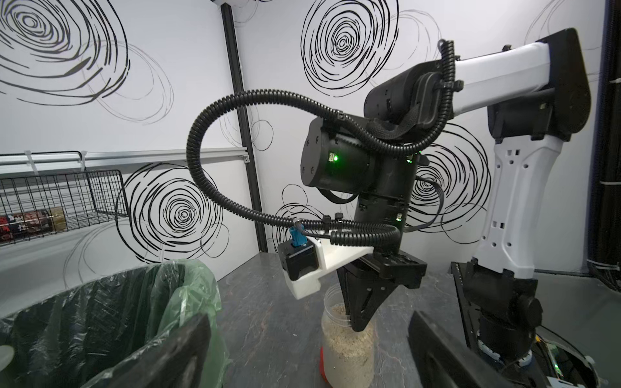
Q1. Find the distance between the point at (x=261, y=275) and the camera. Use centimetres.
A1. 75.2 cm.

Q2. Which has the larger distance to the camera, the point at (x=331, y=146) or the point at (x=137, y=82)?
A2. The point at (x=137, y=82).

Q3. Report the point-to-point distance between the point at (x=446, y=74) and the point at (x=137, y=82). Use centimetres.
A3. 73.7 cm.

